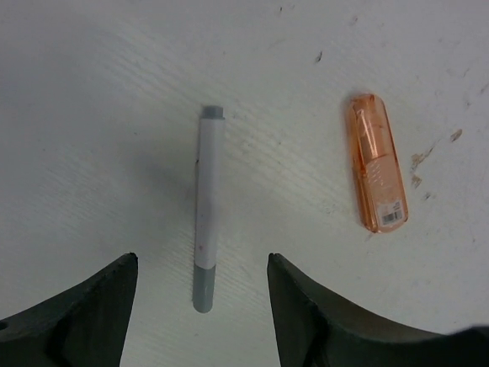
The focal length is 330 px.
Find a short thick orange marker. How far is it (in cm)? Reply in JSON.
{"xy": [378, 164], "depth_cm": 19.2}
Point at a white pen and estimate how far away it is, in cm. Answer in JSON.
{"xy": [207, 202], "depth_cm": 19.4}
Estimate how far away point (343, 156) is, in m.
0.20
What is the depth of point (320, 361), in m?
0.08
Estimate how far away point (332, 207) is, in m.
0.21
